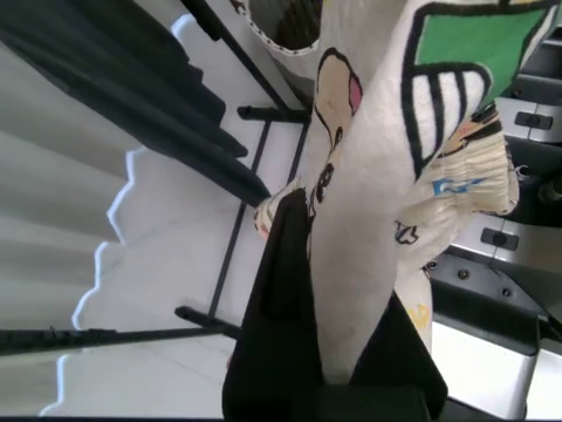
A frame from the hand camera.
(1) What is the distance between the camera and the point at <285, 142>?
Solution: About 50.0 inches.
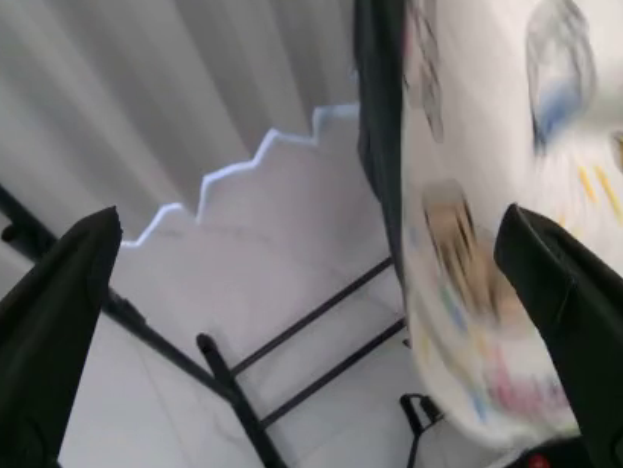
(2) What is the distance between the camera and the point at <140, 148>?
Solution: About 48.8 inches.
